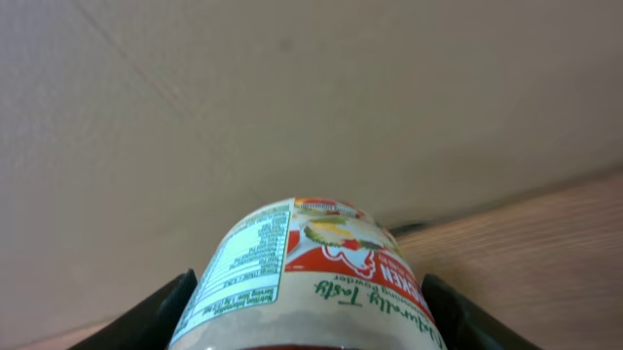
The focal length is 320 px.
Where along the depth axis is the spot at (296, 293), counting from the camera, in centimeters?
Approximately 6.3 centimeters
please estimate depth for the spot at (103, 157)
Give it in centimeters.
Approximately 22.0 centimeters
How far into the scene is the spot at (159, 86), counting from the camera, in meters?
Approximately 0.183 meters
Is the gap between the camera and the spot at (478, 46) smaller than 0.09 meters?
No
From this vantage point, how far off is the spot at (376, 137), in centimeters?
Approximately 21.5 centimeters
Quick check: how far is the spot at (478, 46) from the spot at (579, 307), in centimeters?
Approximately 18.0 centimeters
